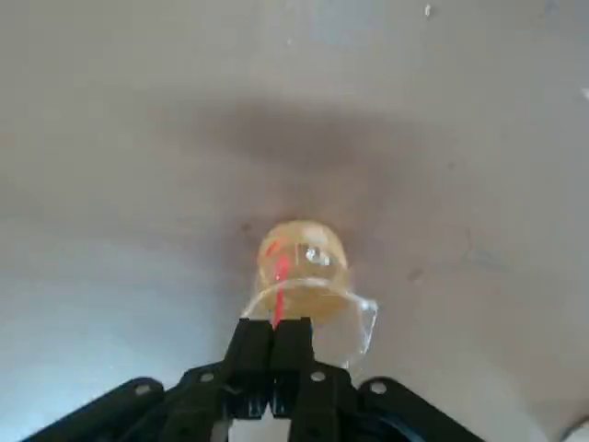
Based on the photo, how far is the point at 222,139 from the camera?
0.838 feet

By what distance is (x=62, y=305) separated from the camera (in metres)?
0.317

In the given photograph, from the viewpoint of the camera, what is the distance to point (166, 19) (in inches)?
8.82

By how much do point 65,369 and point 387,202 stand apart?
0.348 m

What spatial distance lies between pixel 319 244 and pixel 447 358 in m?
0.199

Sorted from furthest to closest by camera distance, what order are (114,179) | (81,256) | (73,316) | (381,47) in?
(73,316) > (81,256) > (114,179) > (381,47)

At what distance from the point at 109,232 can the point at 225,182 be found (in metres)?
0.107

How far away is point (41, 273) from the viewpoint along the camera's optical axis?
30.4 cm

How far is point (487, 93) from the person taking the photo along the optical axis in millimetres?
241

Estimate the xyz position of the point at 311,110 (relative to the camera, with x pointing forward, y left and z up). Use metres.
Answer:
(0.247, -0.010, 0.080)

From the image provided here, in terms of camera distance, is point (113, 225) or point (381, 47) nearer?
point (381, 47)

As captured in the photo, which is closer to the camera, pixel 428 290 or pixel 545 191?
pixel 545 191

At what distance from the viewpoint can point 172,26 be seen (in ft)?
0.740

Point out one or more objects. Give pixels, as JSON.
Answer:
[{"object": "orange-amber solution", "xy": [298, 296]}]

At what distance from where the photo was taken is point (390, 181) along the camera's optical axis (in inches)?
10.54

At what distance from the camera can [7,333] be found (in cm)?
33.1

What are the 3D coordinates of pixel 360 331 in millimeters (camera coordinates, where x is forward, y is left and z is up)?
(217, -38, -65)

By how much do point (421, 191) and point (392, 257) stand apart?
59mm
